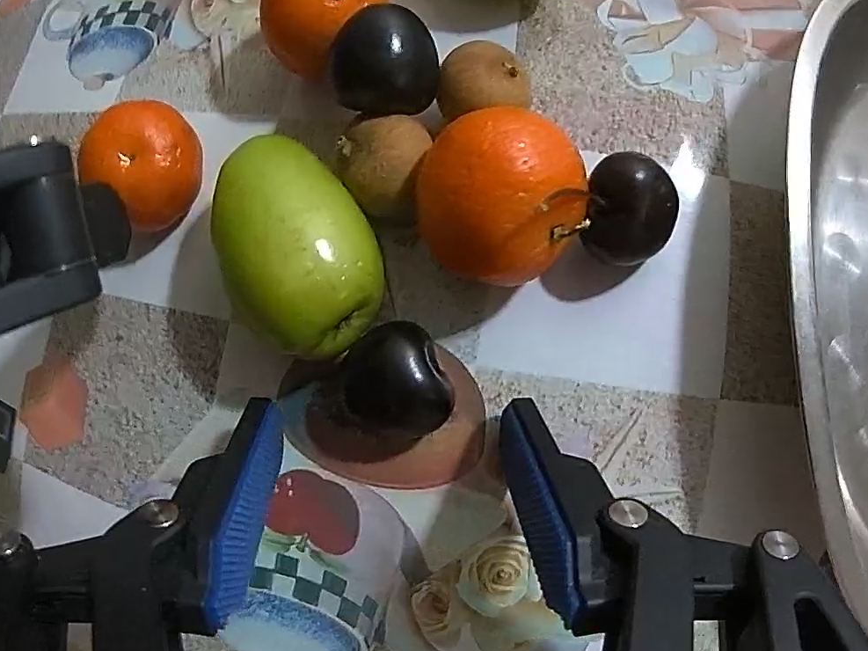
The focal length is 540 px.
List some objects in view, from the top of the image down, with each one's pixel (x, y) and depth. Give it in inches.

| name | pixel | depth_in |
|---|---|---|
| brown longan fruit | [479, 74] | 5.0 |
| orange citrus fruit | [147, 151] | 5.1 |
| brown longan fruit | [377, 160] | 4.9 |
| orange citrus fruit | [501, 192] | 4.1 |
| green jujube fruit | [300, 262] | 4.4 |

